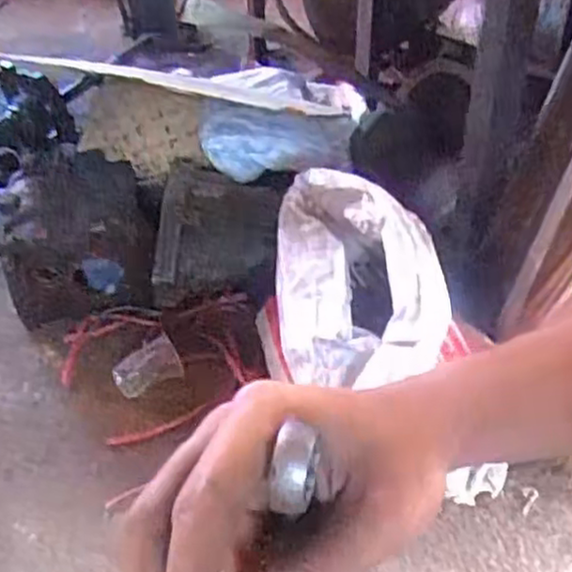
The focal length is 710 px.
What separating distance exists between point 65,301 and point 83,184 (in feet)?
0.796

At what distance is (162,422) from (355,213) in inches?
15.02

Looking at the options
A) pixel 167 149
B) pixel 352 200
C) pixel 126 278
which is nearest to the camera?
pixel 352 200

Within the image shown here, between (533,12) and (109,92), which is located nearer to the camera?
(109,92)

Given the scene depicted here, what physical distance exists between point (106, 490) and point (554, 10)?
1428 mm

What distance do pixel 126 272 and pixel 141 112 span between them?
0.311 m

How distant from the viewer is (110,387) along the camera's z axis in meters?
0.982

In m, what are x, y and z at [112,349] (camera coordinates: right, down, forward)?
(-0.253, 0.093, 1.025)

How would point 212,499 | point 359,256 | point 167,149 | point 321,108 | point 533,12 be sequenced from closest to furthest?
1. point 212,499
2. point 359,256
3. point 167,149
4. point 321,108
5. point 533,12

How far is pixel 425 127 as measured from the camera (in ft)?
4.134

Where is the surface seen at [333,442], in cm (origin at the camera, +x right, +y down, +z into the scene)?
(1.6, 5.2, 23.7)

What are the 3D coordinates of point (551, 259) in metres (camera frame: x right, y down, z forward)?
(0.334, -0.033, 0.908)

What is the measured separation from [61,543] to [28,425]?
18.4 cm

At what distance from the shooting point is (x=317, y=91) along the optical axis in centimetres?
142.8

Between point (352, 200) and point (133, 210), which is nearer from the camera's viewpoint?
point (352, 200)

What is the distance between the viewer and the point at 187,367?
3.343ft

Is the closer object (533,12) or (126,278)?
(126,278)

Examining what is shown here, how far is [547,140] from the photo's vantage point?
107.4 centimetres

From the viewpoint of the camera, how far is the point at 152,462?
917 millimetres

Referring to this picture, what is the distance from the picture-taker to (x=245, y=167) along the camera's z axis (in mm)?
1219

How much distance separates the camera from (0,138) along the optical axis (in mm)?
1399

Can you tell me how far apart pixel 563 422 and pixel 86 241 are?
0.833 meters

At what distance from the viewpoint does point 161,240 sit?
1.038m
